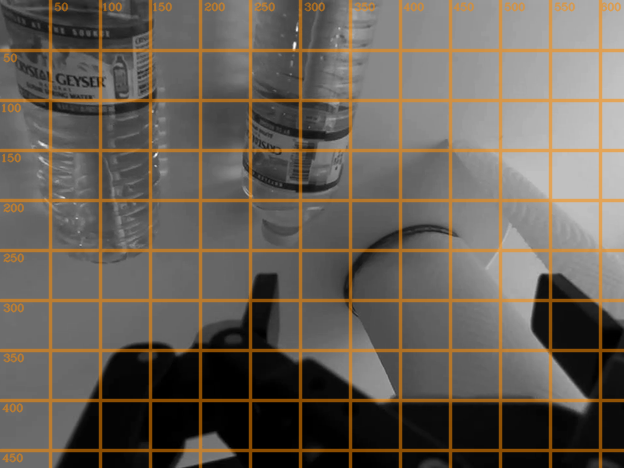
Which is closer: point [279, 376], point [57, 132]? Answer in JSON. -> {"answer": "point [279, 376]"}
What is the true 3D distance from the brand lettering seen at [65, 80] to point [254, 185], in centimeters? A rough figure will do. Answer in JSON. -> {"answer_cm": 12}
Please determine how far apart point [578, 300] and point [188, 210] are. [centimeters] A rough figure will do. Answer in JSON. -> {"answer_cm": 28}
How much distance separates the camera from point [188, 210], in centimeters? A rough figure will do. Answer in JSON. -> {"answer_cm": 35}
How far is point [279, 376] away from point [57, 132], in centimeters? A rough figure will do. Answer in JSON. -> {"answer_cm": 20}
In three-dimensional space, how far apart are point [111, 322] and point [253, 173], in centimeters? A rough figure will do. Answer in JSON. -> {"answer_cm": 20}
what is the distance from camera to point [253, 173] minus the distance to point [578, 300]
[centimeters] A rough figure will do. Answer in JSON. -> {"answer_cm": 16}
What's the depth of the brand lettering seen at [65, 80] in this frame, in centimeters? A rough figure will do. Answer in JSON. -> {"answer_cm": 22}
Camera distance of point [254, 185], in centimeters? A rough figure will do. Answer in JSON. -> {"answer_cm": 30}
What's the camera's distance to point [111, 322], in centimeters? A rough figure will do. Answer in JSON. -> {"answer_cm": 40}
